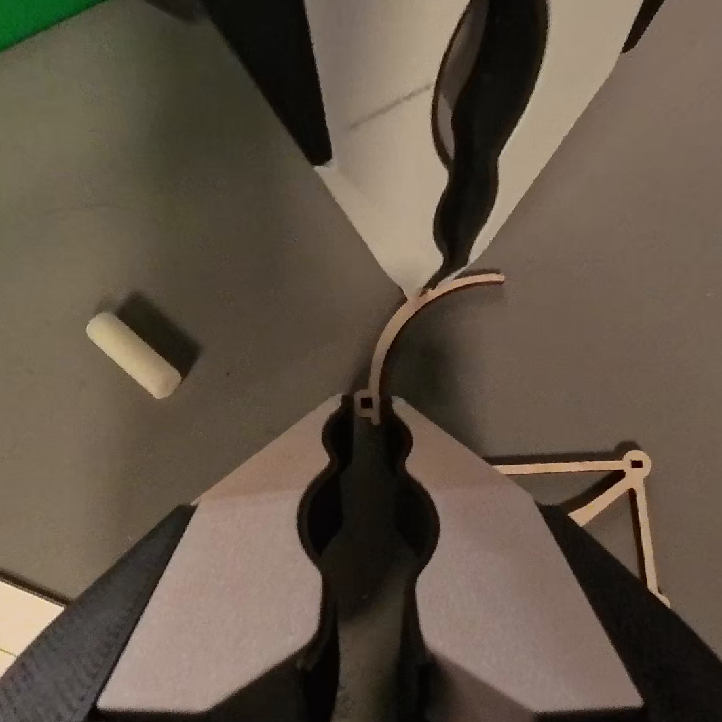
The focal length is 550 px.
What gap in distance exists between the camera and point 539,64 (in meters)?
0.103

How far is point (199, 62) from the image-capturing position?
0.643 ft

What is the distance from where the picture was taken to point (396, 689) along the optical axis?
127mm

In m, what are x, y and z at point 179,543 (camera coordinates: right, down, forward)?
(-0.029, 0.030, 0.084)

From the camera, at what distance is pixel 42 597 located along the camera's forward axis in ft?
0.451

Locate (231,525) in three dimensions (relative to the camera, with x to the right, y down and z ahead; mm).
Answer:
(-22, 28, 88)

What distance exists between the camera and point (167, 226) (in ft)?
0.578

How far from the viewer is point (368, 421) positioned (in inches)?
6.05

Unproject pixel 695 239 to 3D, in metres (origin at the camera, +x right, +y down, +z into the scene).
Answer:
(0.099, -0.034, 0.170)

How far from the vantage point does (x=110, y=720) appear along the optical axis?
0.057 m

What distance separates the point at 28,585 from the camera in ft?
0.458

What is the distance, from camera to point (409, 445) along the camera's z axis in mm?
115
